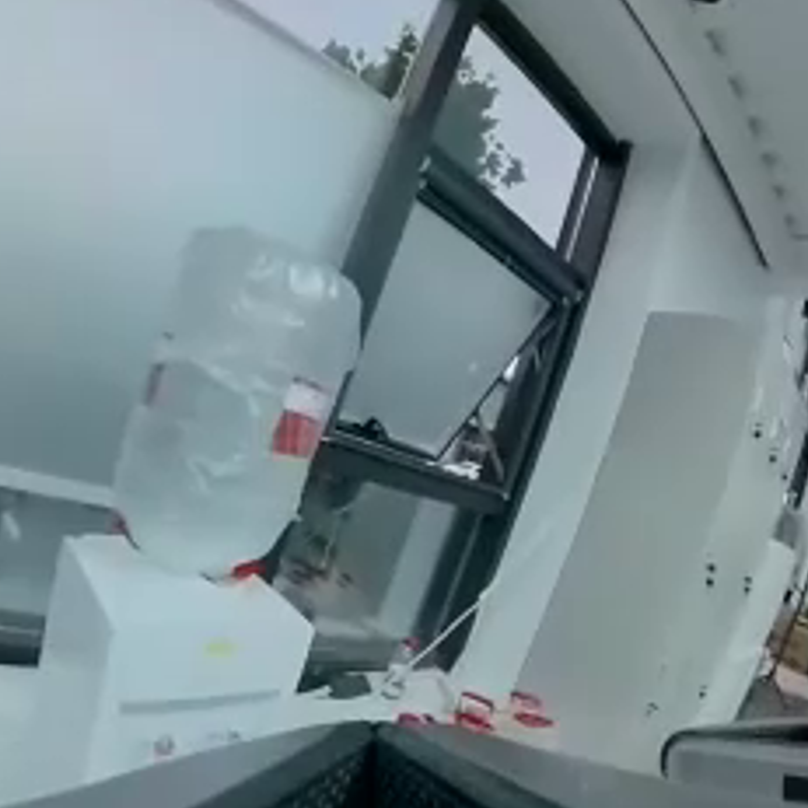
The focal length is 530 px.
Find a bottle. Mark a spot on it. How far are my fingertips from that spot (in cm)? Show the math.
Where the fingertips would meet: pixel (422, 706), depth ≈ 11.0 cm
Bottle: pixel (264, 327), depth ≈ 63.1 cm
Ahead = object depth - fingertip depth = 63.1 - 11.0 = 52.1 cm
Right of the fingertips ≈ -15.8 cm
Down from the fingertips ≈ -22.1 cm
Straight-line distance = sqrt(ahead^2 + right^2 + down^2) = sqrt(52.1^2 + (-15.8)^2 + (-22.1)^2) = 58.8 cm
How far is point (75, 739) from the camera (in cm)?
58.2
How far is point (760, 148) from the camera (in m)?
2.02
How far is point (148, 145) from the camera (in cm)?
100.4
